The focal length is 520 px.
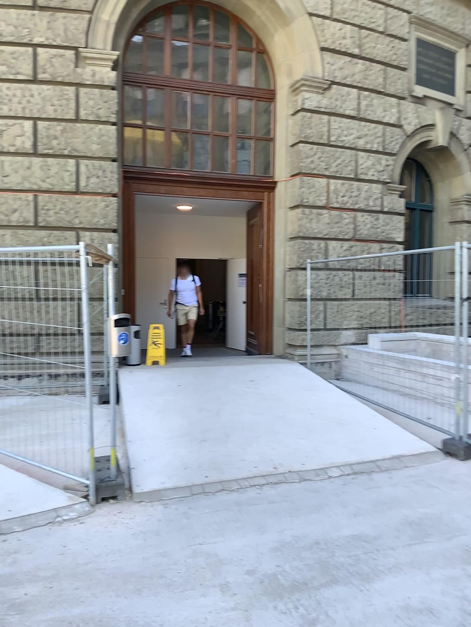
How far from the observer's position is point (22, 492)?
4.00 metres

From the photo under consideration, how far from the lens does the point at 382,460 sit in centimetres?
471

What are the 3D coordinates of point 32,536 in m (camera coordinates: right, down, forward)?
(-1.33, 1.51, 3.43)

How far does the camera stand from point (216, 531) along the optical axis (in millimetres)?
3475

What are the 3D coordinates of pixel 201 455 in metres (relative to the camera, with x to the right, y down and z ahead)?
(-0.30, 1.35, 4.73)

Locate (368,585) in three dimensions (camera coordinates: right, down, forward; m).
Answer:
(0.72, 1.51, 2.83)

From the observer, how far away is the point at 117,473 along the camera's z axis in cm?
412

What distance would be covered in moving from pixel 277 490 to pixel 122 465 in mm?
1361

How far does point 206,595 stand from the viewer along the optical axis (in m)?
2.78

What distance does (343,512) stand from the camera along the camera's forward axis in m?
3.74

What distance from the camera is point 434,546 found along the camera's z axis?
3225 mm

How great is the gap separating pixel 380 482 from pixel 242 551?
158cm

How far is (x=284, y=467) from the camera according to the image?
177 inches

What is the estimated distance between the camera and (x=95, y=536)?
3.43 m
